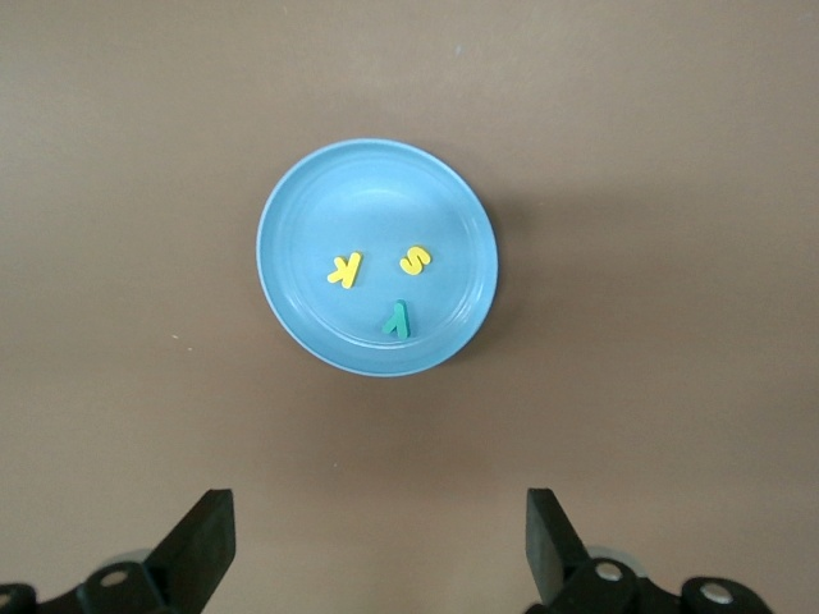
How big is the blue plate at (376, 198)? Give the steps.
Actual size ≈ 19.5 cm
Edge pixels: (257, 257), (497, 257)
Size in the image = 497 - 257 = 240 px
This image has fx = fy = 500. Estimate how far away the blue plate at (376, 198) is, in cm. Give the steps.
Depth = focal length * actual size / size in the image = 500 * 19.5 / 240 = 40.6 cm
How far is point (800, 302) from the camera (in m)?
0.392
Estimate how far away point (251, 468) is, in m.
0.517
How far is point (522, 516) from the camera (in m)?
0.495
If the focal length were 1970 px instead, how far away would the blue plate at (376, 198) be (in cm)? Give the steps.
Depth = focal length * actual size / size in the image = 1970 * 19.5 / 240 = 160.1 cm
